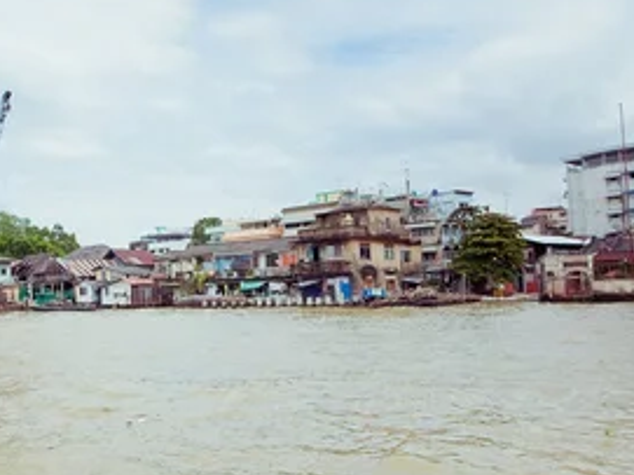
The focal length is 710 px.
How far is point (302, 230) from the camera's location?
52.2 m

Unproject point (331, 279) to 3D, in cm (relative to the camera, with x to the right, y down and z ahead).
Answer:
(79, 294, 4948)

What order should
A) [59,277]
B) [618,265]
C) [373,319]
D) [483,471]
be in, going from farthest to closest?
[59,277] → [618,265] → [373,319] → [483,471]

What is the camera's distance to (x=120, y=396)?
9892mm

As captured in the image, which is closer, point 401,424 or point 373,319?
point 401,424

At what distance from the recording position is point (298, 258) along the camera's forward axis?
2077 inches

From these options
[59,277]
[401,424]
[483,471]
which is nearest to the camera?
[483,471]

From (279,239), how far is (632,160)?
30316 millimetres

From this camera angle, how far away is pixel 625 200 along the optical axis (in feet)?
203

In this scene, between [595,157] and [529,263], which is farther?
[595,157]

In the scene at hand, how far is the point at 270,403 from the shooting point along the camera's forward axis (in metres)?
9.23

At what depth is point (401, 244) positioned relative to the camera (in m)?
52.9

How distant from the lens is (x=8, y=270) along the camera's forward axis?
56.8 meters

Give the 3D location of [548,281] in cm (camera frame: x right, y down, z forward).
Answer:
(1366, 273, 4487)

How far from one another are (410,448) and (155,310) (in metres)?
48.7

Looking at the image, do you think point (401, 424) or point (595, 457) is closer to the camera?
point (595, 457)

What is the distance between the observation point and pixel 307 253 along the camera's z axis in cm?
5180

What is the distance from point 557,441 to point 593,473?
122cm

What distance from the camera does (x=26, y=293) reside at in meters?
56.6

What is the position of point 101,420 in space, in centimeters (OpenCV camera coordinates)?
(-251, 212, 801)

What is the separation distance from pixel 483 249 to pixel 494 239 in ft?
2.86

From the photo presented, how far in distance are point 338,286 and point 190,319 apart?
1396cm

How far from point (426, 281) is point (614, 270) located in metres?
12.7
